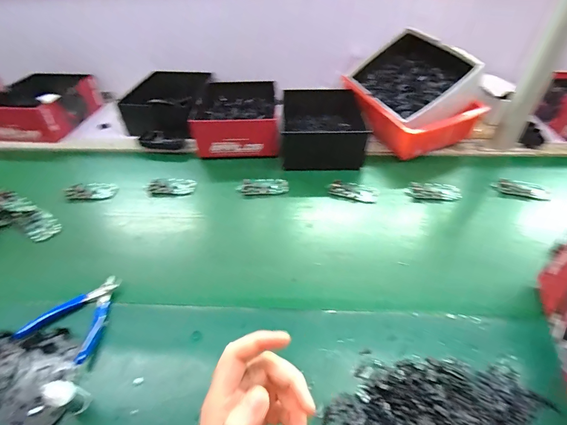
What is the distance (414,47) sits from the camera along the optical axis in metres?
0.771

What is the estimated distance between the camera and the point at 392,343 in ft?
1.327

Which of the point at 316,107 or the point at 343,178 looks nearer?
the point at 343,178

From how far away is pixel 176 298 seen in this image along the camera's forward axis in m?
0.486

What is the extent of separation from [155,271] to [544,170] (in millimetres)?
854

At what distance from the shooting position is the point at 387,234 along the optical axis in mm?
567

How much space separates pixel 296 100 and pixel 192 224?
0.438m

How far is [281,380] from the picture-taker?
231mm

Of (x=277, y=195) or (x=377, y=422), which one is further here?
(x=277, y=195)

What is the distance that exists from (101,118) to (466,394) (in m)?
0.998

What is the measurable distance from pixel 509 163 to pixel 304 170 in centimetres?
49.9

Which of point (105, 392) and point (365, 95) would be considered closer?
point (105, 392)

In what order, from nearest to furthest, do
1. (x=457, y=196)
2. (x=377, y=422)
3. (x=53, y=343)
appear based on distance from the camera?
(x=377, y=422)
(x=53, y=343)
(x=457, y=196)

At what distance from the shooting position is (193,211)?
599 mm

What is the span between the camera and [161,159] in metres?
0.727

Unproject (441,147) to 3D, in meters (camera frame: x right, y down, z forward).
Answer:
(0.363, -0.149, 0.710)

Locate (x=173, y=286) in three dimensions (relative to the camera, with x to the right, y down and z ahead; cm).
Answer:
(-17.9, 12.0, 50.3)

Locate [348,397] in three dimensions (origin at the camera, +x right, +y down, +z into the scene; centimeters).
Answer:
(7.4, 21.3, 35.5)

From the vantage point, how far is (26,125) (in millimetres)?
816

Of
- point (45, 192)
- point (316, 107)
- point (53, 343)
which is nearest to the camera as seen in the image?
point (53, 343)

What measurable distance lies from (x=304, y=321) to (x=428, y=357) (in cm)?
16.2

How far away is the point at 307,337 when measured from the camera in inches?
16.50

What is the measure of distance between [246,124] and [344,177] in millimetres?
244
